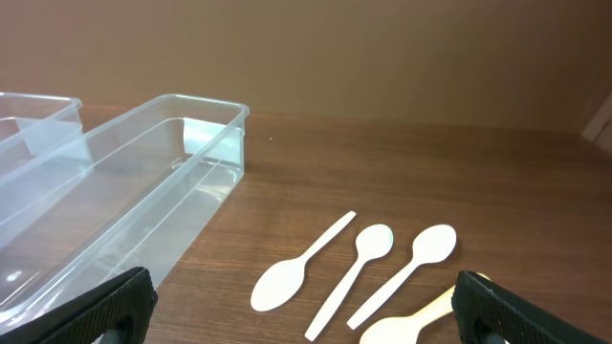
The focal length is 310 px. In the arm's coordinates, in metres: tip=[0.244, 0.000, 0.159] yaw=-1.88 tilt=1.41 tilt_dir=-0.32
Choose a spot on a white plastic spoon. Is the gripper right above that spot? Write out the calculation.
White plastic spoon: at (434, 243)
Spot straight below the gripper: below the image
Error right in the image ≈ 0.152 m
Error up in the image ≈ 0.179 m
Image right, in the arm's axes = (cos(yaw), sin(yaw)) = (cos(-1.88), sin(-1.88)) = (-0.304, -0.953)
Image up, in the arm's axes = (-sin(yaw), cos(yaw)) = (0.953, -0.304)
Move = error right * image right + error up * image up = 0.152 * (-0.304, -0.953) + 0.179 * (0.953, -0.304) = (0.124, -0.199) m
Goal = tip + move = (0.244, 0.000) + (0.124, -0.199) = (0.368, -0.199) m
Length of the move = sqrt(0.124^2 + (-0.199)^2) = 0.234 m
Lined up (within 0.02 m)? 0.234 >= 0.02, so no
